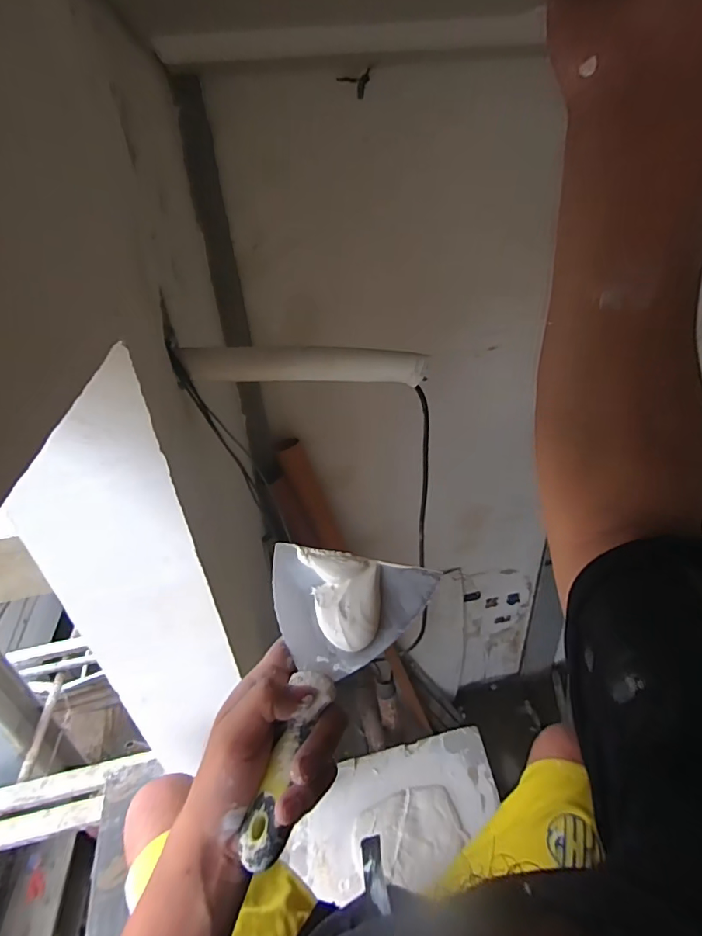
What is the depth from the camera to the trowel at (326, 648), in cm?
33.5
